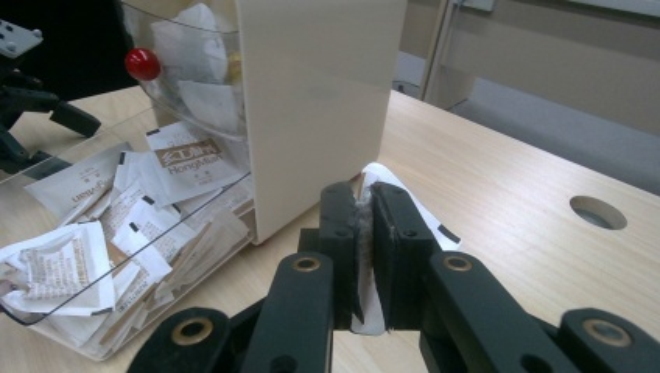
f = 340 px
- camera to the point at x=554, y=131 distance pls
(Unit: millimeters)
- ~1765 millimetres
- Could you estimate how far the point at x=649, y=112 is from the camera in millimeters?
- ~1097 millimetres
- camera to the point at x=494, y=143 distance pls
(Unit: millimeters)
- ~421 millimetres
